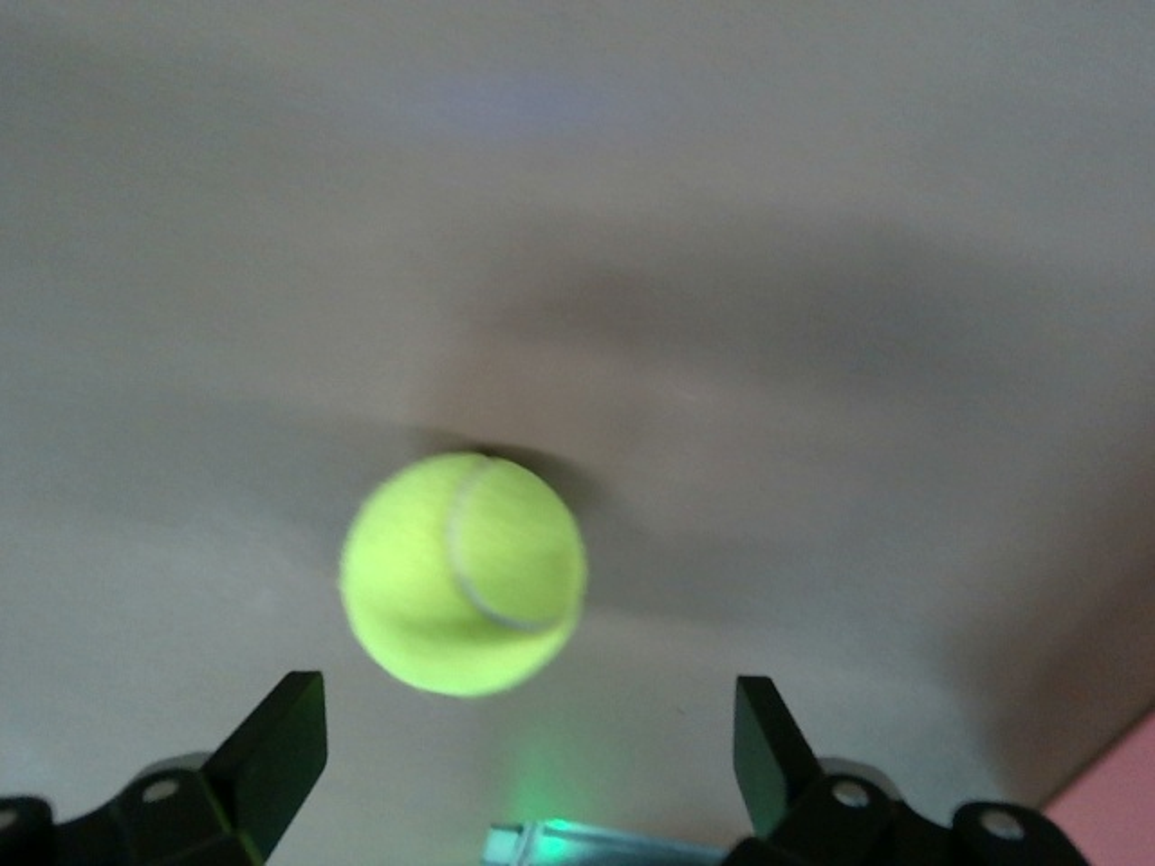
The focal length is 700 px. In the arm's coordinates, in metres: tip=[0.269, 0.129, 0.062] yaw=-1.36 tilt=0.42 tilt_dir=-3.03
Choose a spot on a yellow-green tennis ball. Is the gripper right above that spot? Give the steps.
Yellow-green tennis ball: pixel (462, 560)
Going straight down, the gripper lands at: (545, 603)
Error right in the picture ~ -0.020 m
Error up in the picture ~ 0.015 m
Picture right, in the arm's axes = (cos(yaw), sin(yaw)) = (cos(-1.36), sin(-1.36)) = (0.209, -0.978)
Picture up, in the arm's axes = (-sin(yaw), cos(yaw)) = (0.978, 0.209)
Move = error right * picture right + error up * picture up = -0.020 * (0.209, -0.978) + 0.015 * (0.978, 0.209) = (0.010, 0.023) m
New position = tip + move = (0.269, 0.129) + (0.010, 0.023) = (0.279, 0.152) m
Length of the move = sqrt(0.010**2 + 0.023**2) = 0.025 m
Lined up (within 0.02 m)? 0.025 >= 0.02, so no
